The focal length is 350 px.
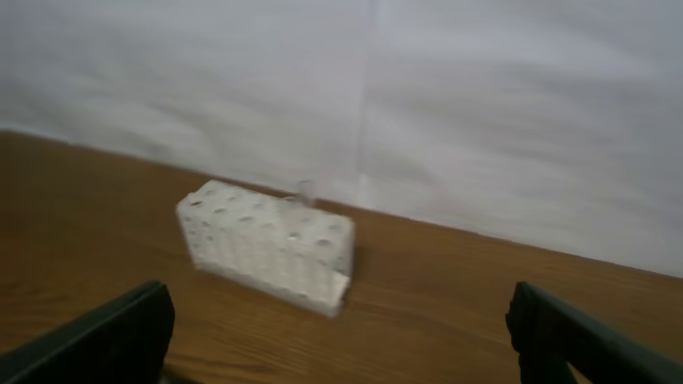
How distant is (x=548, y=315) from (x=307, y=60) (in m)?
0.41

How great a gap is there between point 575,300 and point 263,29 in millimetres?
489

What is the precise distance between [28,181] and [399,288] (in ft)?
1.98

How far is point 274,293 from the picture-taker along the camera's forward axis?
383 millimetres

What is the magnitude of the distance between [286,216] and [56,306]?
10.29 inches

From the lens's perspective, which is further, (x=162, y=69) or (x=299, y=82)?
(x=162, y=69)

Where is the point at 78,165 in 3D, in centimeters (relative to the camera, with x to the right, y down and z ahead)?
(-45.3, -5.1, 60.1)

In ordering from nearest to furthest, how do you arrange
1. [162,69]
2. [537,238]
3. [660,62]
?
[660,62]
[537,238]
[162,69]

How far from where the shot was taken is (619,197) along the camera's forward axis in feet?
1.31

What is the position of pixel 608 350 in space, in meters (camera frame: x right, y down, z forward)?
(0.051, 0.029, 0.065)

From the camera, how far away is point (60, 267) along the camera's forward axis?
1.348 ft

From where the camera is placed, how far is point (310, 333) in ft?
1.16

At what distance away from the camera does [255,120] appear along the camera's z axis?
0.50 m

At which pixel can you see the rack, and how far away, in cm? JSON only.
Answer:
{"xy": [267, 251], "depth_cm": 34.8}

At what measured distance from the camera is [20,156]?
620 millimetres

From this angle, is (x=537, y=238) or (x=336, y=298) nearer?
(x=336, y=298)

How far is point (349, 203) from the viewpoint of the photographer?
1.730ft

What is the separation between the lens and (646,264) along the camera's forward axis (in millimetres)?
434
